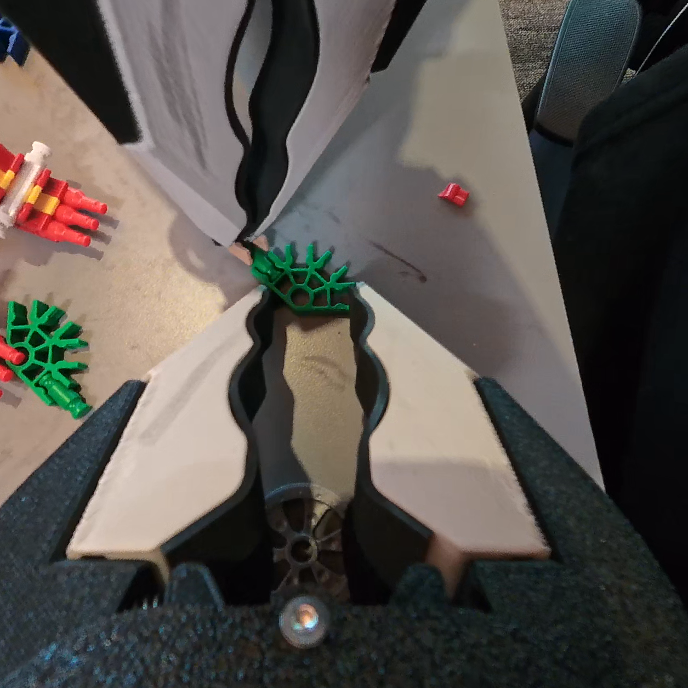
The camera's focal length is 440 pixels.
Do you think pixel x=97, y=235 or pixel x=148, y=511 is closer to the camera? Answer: pixel x=148, y=511
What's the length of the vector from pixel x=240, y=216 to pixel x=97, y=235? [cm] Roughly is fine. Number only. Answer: 7
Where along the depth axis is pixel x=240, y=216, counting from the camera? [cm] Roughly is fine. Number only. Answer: 12
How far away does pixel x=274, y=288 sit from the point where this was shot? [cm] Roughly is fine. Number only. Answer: 15
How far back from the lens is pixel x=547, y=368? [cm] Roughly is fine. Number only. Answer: 16
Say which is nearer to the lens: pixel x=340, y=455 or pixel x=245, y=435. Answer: pixel x=245, y=435
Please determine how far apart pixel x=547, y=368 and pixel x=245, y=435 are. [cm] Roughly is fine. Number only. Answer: 12
